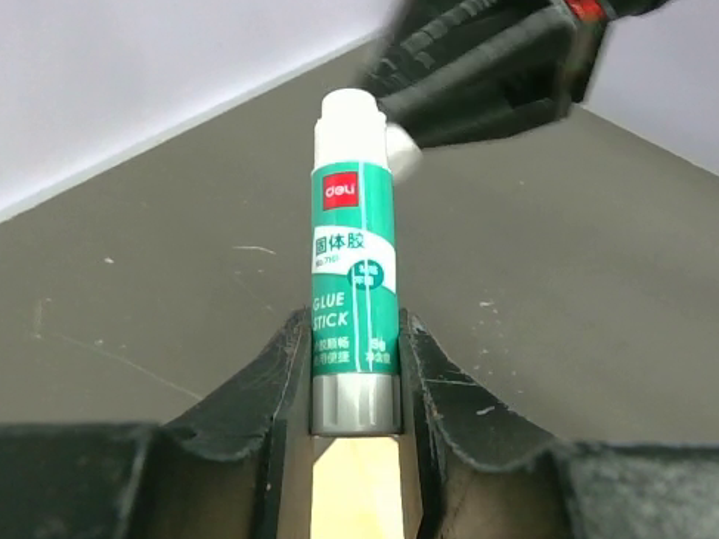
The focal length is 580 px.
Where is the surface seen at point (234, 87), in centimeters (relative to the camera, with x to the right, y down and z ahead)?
(-15.9, -22.9, 71.9)

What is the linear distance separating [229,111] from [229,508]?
690 millimetres

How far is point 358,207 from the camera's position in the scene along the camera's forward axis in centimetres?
13.3

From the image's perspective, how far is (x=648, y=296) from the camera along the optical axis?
52.5 centimetres

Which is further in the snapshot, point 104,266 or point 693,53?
point 693,53

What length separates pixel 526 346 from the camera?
48.8cm

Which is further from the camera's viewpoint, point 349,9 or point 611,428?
point 349,9

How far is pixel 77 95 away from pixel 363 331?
58.0 cm

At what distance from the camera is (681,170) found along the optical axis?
0.641m

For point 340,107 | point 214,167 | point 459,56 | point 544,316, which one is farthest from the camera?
point 214,167

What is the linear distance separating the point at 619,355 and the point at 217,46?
21.52 inches

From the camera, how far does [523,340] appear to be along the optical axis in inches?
19.34

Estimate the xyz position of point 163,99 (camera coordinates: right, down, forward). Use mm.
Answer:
(-229, -198, 664)

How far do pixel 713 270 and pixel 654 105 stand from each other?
260mm

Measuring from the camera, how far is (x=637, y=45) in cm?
68.0

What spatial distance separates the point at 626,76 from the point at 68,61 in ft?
2.102

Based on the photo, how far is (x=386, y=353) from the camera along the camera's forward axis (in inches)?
4.95

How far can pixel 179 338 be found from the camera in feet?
1.595

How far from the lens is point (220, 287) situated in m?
0.522

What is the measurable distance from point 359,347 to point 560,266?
463 millimetres

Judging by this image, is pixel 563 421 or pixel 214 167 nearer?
pixel 563 421

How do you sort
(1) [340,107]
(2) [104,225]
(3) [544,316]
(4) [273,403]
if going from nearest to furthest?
(4) [273,403] → (1) [340,107] → (3) [544,316] → (2) [104,225]

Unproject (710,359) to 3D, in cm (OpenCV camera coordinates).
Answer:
(29.4, 7.5, 48.4)
